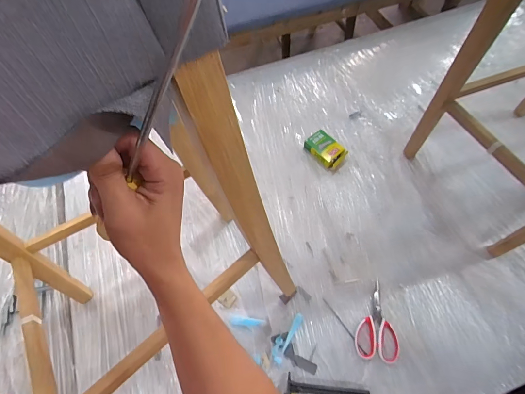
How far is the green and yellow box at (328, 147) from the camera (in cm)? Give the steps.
Opposite edges: (311, 135), (341, 163)
Real size across the line of sight ≈ 13.0 cm
Apparent size = √((341 - 311)² + (163 - 135)²) = 41 px
Focal length ≈ 310 px
Depth = focal length · real size / apparent size = 310 · 13.0 / 41 = 98.3 cm
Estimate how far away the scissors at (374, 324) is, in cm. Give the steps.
Opposite edges: (375, 283), (398, 356)
Real size across the line of sight ≈ 18.3 cm
Apparent size = √((398 - 375)² + (356 - 283)²) = 77 px
Depth = focal length · real size / apparent size = 310 · 18.3 / 77 = 73.7 cm
